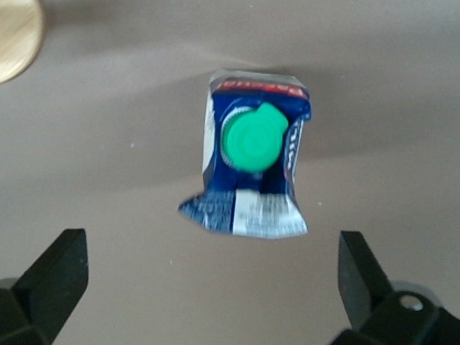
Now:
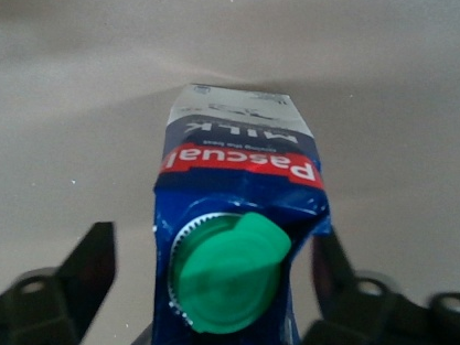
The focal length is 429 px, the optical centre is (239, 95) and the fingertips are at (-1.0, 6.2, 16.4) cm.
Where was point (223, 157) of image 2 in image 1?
[249, 84]
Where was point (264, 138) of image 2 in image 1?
[274, 81]
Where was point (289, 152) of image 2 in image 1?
[289, 85]
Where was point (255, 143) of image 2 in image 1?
[268, 82]
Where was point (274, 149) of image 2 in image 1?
[279, 84]
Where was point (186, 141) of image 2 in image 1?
[227, 79]
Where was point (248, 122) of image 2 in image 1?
[264, 82]
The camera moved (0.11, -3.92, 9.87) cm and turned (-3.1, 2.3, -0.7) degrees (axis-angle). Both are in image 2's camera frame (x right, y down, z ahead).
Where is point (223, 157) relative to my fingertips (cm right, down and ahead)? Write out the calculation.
Match in image 1: (249, 84)
Lens distortion: small
Without the rotation = (249, 84) rotated by (3.1, -2.3, 0.7) degrees = (232, 61)
Parallax in y = 61 - 157 = -96 px
Pixels from centre = 61 - 95 = -34 px
Depth = (focal length * move down - pixels from centre * move ahead) / parallax = (429 * (-3.92) - (-34) * 9.87) / (-96) = (-1681.68 - (-335.58)) / (-96) = -1346.1 / (-96) = 14.0 cm
Right of the camera = (x - centre x) * depth / focal length = (223 - 239) * 14.0 / 429 = -0.5 cm
Down from the camera = (y - centre y) * depth / focal length = (157 - 95) * 14.0 / 429 = 2.0 cm
Offset = (right, down, depth) - fingertips = (-0.5, 2.0, 14.0) - (-1.0, 6.2, 16.4) = (0.5, -4.2, -2.4) cm
Between the fingers? no
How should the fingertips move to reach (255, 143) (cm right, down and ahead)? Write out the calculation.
Match in image 1: (268, 82)
Lens distortion: small
Without the rotation = (268, 82) rotated by (3.1, -2.3, 0.7) degrees = (251, 59)
Parallax in y = 59 - 143 = -84 px
Pixels from centre = 59 - 95 = -36 px
Depth = (focal length * move down - pixels from centre * move ahead) / parallax = (429 * (-3.92) - (-36) * 9.87) / (-84) = (-1681.68 - (-355.32)) / (-84) = -1326.36 / (-84) = 15.8 cm
Right of the camera = (x - centre x) * depth / focal length = (255 - 239) * 15.8 / 429 = 0.6 cm
Down from the camera = (y - centre y) * depth / focal length = (143 - 95) * 15.8 / 429 = 1.8 cm
Offset = (right, down, depth) - fingertips = (0.6, 1.8, 15.8) - (-1.0, 6.2, 16.4) = (1.6, -4.4, -0.6) cm
Between the fingers? no
